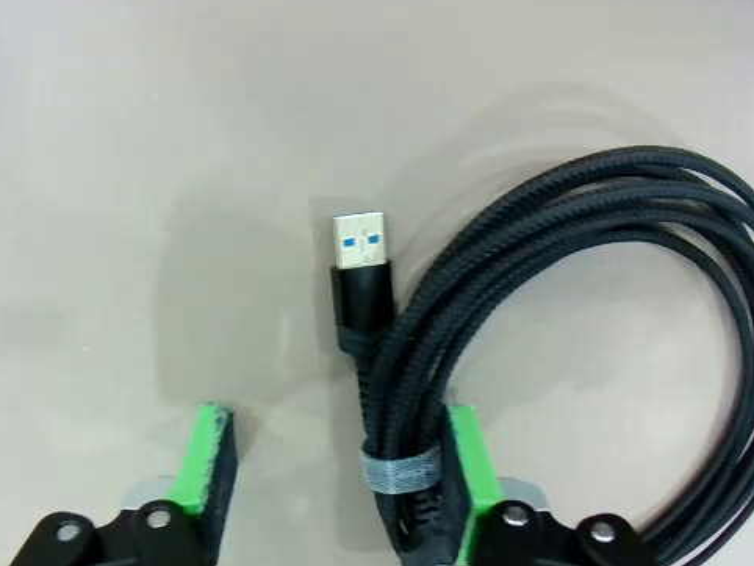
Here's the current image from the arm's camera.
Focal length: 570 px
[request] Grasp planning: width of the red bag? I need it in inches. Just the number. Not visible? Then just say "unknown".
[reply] unknown
[request] Jaw opening for the silver USB plug? I need it in inches. Just the number. Not visible? Then just say "unknown".
[reply] 0.5
